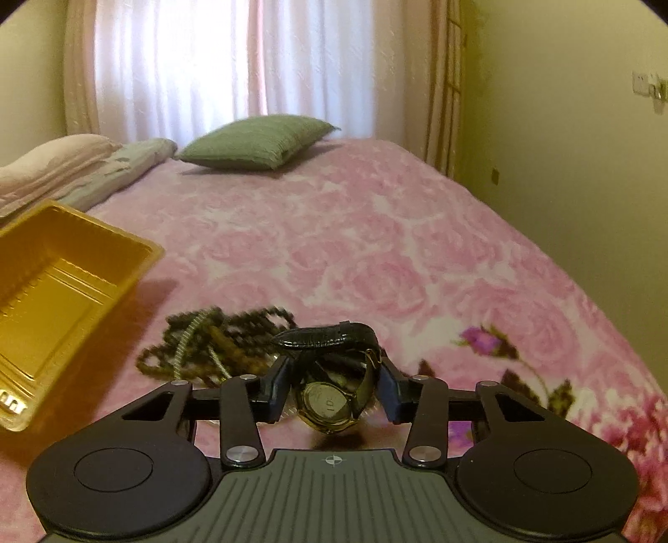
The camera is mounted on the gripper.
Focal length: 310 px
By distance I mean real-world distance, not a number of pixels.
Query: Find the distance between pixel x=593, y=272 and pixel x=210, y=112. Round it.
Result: 2.38 m
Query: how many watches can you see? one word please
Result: one
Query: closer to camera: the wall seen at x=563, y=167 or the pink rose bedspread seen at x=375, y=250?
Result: The pink rose bedspread
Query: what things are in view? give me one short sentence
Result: there's a watch, some beads, a yellow tray, a green pillow and some folded bedding on a bed with a pink floral cover, with curtains behind.
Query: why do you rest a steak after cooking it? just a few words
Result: so it keeps its juices
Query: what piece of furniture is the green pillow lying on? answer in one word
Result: bed
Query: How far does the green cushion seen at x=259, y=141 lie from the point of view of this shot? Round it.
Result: 0.82 m
